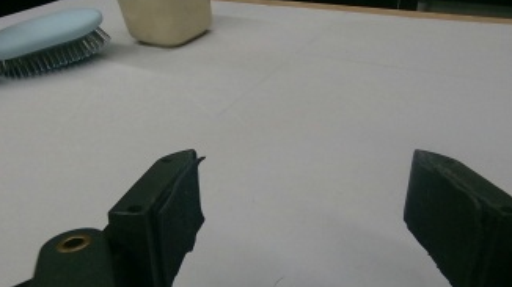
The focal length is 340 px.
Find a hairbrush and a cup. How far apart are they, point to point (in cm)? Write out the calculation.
Hairbrush: pixel (38, 36), depth ≈ 32.6 cm
Cup: pixel (162, 3), depth ≈ 34.3 cm
Gap across the image ≈ 12.1 cm
Depth gap = 34.3 - 32.6 = 1.7 cm
Distance = √(gap across the image² + depth gap²) = √(12.1² + 1.7²) = 12.2 cm
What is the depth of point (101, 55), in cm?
37.2
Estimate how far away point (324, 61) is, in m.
0.321
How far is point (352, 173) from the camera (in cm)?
19.8
